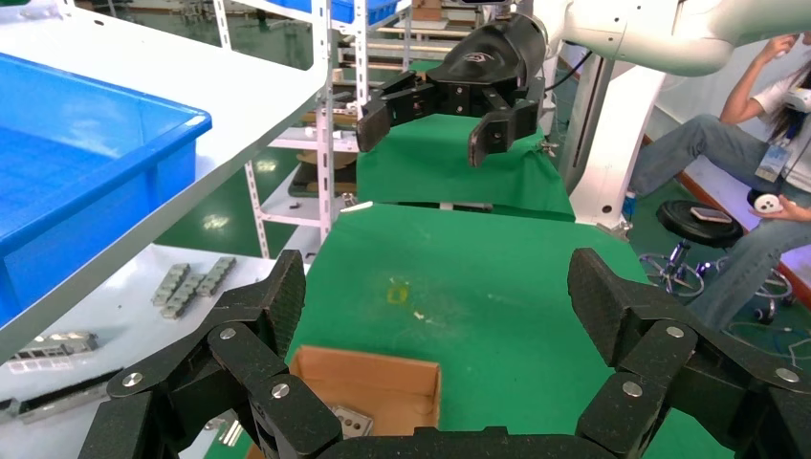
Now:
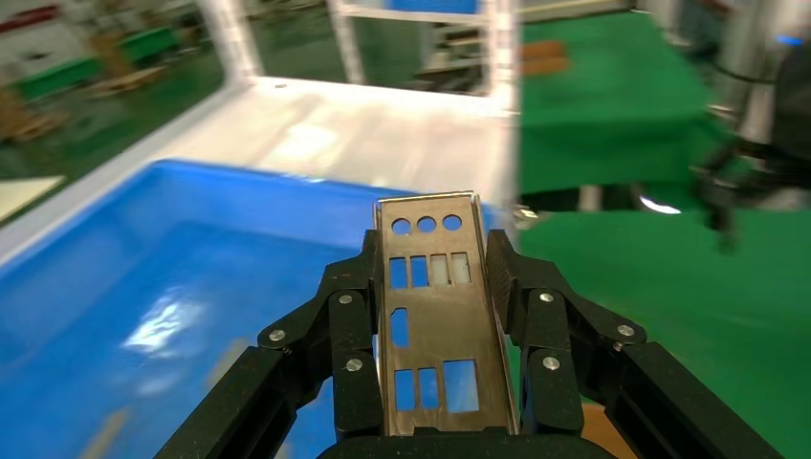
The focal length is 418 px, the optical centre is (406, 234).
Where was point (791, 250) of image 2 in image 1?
[558, 247]
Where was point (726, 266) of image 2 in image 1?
[505, 255]
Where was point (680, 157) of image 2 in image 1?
[519, 184]
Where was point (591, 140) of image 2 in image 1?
[445, 158]
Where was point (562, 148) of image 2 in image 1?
[420, 163]
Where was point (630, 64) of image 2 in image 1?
hidden
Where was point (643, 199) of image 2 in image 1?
hidden
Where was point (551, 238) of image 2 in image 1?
[368, 223]
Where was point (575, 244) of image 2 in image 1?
[387, 229]
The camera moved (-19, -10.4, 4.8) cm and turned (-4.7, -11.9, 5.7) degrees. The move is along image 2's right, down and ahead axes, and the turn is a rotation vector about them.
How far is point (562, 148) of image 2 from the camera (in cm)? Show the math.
In image 1: (420, 163)
Lens distortion: small
With the camera's turn undone = (420, 163) rotated by (4.7, 11.9, -5.7) degrees = (500, 119)
Disparity in x = 500 - 562 = -62 px
Pixels from centre = 500 - 406 = 94 px
Depth = (focal length * move right - pixels from centre * move ahead) / disparity = (418 * (-19) - 94 * 4.8) / (-62) = (-7942 - 451.2) / (-62) = -8393.2 / (-62) = 135.4 cm
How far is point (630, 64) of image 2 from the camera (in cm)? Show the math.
In image 1: hidden, so can't triangulate
Depth: about 148.0 cm
